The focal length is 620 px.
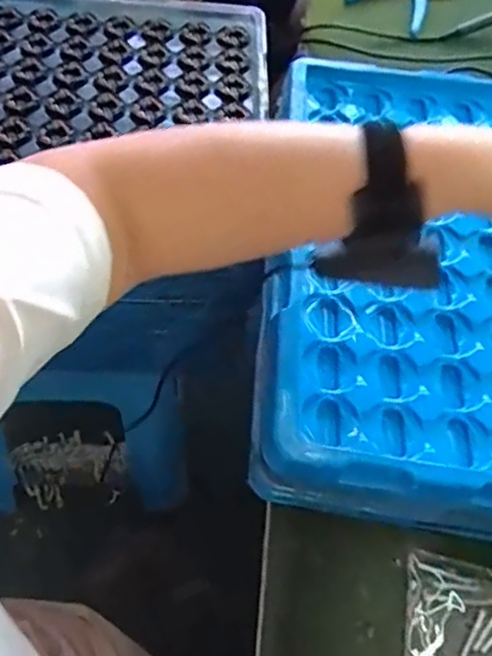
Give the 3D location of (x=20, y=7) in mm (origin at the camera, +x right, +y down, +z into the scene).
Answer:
(-227, -323, 579)

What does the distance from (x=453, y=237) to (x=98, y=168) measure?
0.286 m

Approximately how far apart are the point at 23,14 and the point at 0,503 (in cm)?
82.5

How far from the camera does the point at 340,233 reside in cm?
33.6

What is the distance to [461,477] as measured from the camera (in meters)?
0.366

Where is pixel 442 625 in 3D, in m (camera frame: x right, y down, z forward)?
(0.113, 0.174, 0.395)

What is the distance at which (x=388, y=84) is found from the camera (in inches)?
21.91

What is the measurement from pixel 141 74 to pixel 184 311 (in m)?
0.234

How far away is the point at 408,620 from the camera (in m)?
0.391

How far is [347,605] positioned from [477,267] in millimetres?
245

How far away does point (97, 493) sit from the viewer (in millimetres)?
1110

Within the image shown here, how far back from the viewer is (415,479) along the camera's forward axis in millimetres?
366

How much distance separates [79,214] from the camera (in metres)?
0.284

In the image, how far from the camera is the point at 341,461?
0.363 m

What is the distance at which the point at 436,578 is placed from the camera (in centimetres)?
40.8

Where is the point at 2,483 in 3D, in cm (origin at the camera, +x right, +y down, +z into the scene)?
(-40.5, 25.5, 100.4)

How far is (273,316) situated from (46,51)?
0.363m

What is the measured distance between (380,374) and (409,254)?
9.3cm
